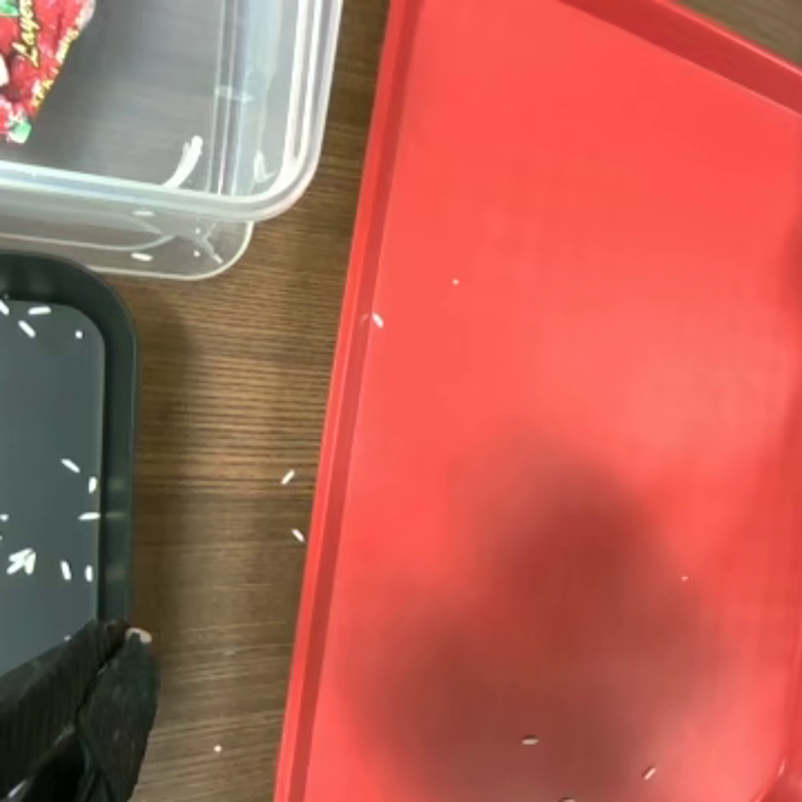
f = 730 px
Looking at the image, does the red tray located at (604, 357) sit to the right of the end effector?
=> Yes.
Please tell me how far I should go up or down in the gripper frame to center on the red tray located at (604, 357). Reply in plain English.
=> The up/down move of the end effector in its own frame that lines it up with the red tray located at (604, 357) is 5.6 cm down.
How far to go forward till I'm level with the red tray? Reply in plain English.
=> Along the tool axis, the red tray sits beyond the tool tip by 24.0 cm.
